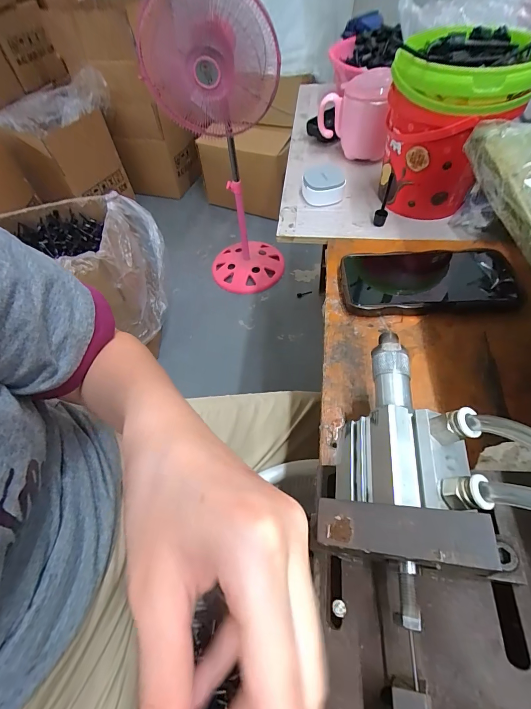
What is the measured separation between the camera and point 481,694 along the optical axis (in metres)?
0.16

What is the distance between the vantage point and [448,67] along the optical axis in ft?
0.97

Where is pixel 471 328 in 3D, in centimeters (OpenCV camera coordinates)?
(19.6, -2.7, 32.4)

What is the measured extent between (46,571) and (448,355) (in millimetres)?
392

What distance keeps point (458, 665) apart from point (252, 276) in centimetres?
127.3

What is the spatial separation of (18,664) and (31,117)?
2040 millimetres

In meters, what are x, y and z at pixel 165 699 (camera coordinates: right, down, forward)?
(-0.030, 0.104, 0.105)

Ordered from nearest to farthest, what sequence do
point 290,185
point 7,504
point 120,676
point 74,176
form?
point 7,504, point 120,676, point 290,185, point 74,176

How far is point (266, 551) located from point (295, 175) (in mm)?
493

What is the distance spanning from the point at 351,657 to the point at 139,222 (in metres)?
1.08

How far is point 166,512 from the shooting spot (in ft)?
0.41

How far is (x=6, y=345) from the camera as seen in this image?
20.6cm

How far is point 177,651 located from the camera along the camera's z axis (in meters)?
0.11

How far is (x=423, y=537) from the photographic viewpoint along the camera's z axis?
143 millimetres

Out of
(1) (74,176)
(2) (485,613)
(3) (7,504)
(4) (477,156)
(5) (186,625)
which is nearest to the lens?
(5) (186,625)

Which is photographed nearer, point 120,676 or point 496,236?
point 120,676

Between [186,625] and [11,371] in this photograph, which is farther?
[11,371]

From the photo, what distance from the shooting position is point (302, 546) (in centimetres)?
12.6

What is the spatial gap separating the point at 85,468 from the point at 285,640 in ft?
0.98

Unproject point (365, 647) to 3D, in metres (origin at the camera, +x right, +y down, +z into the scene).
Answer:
(0.053, 0.155, 0.186)

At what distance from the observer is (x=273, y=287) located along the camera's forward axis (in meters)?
1.32

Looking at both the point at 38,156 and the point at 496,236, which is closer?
the point at 496,236

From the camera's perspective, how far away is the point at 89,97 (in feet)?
4.61
